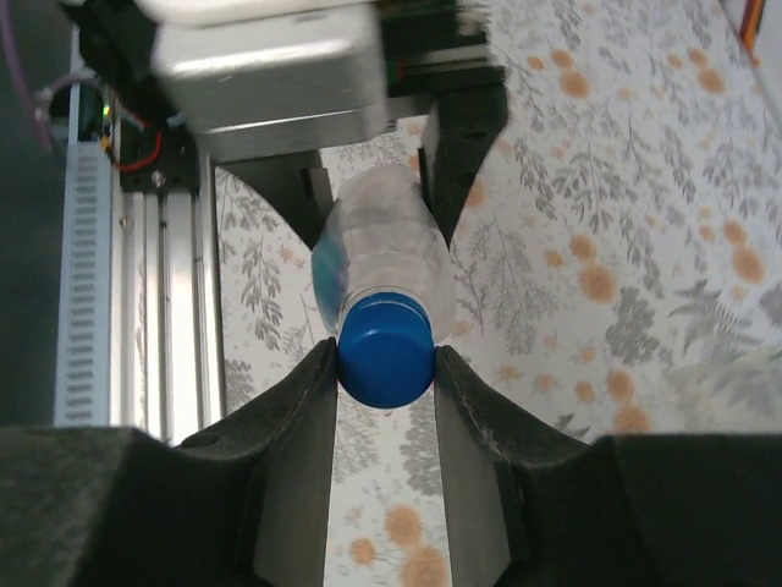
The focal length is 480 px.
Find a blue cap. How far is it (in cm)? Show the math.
Pixel: (386, 343)
Opposite edges: (386, 292), (386, 409)
Apparent span = 409 - 292 = 117 px
Physical span ≈ 3.6 cm
Depth = focal length × physical span / apparent span = 480 × 3.6 / 117 = 14.8 cm
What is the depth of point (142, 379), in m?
0.406
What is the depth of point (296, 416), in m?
0.087
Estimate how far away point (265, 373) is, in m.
0.423
